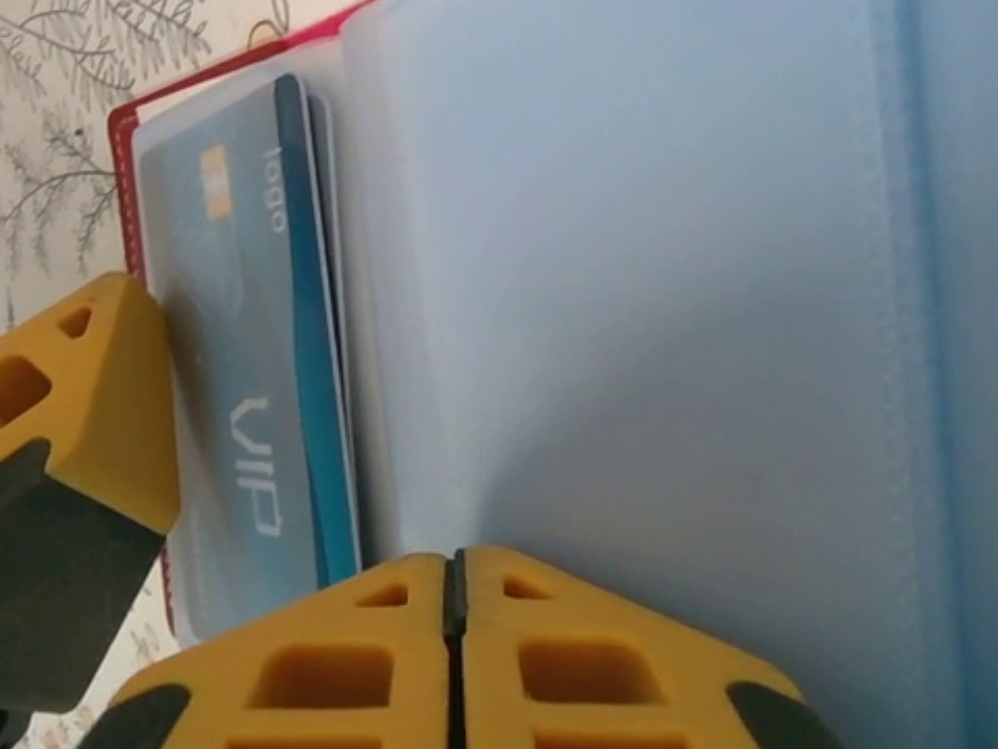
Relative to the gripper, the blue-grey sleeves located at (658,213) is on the right.
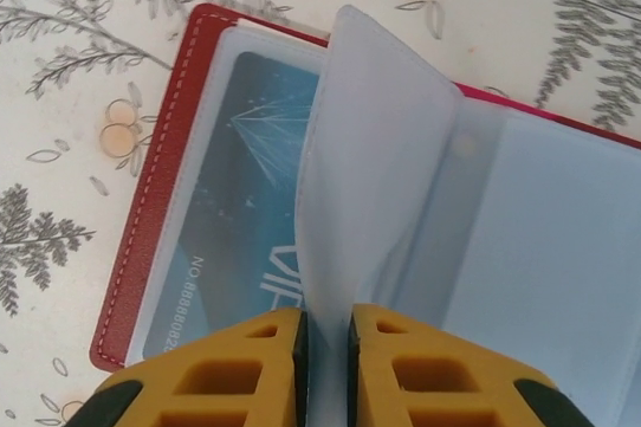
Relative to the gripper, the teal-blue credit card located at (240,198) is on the left.
